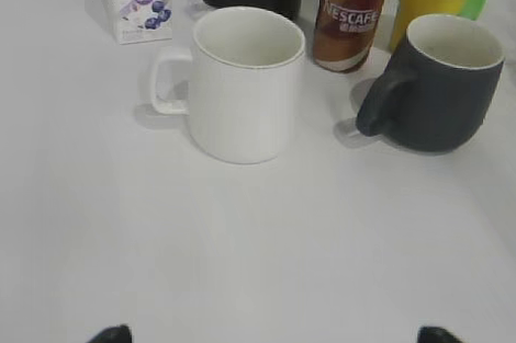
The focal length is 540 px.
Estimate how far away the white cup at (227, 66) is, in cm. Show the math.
Real span ≈ 11.2 cm
Edges: (215, 155), (235, 7)
Span in the image = √((235 - 215)² + (155 - 7)²) = 149 px
Distance = focal length × real span / span in the image = 540 × 11.2 / 149 = 40.6 cm
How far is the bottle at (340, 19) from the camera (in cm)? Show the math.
Real span ≈ 5.4 cm
Edges: (317, 14), (376, 27)
Span in the image = √((376 - 317)² + (27 - 14)²) = 60 px
Distance = focal length × real span / span in the image = 540 × 5.4 / 60 = 48.6 cm
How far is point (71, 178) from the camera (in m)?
0.390
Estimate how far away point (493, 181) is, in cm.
43.2
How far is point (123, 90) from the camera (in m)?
0.465
